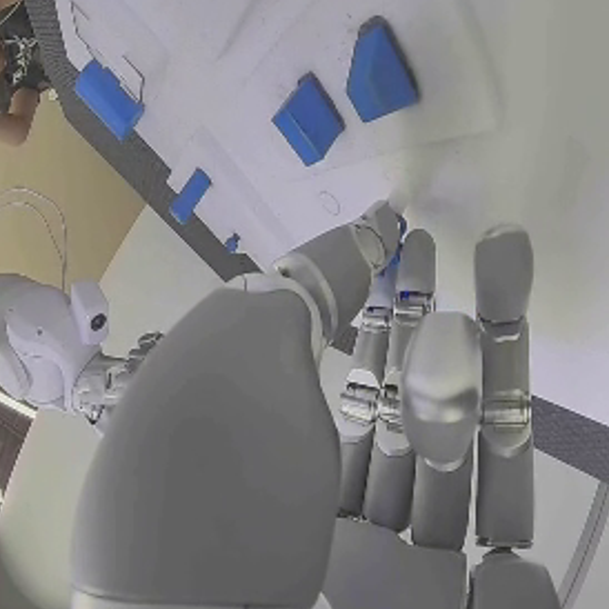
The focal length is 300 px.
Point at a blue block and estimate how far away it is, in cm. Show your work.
Position in the image: (307, 118)
Opposite edges: (291, 94), (327, 145)
Apparent size = sqrt((327 - 291)^2 + (145 - 94)^2) = 62 px
Actual size ≈ 2.0 cm
Depth = focal length * actual size / apparent size = 300 * 2.0 / 62 = 9.7 cm
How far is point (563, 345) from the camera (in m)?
0.120
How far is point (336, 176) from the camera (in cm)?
14.2
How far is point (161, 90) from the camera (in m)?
0.174
